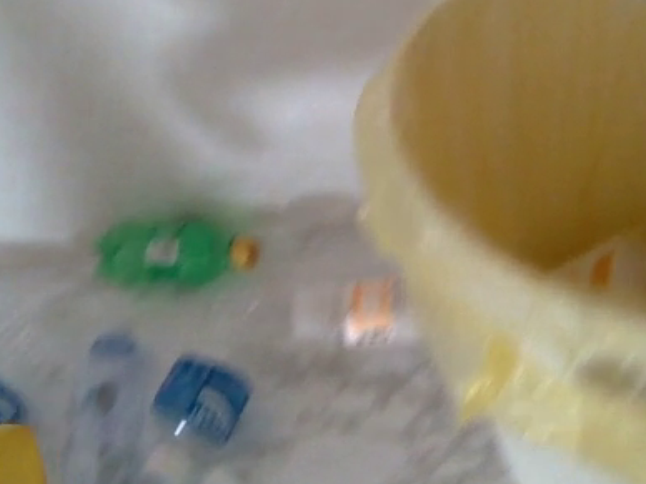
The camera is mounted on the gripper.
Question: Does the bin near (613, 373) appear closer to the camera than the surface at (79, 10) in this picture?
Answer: yes

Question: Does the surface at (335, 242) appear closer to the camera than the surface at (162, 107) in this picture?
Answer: no

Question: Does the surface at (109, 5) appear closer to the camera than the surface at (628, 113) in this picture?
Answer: no

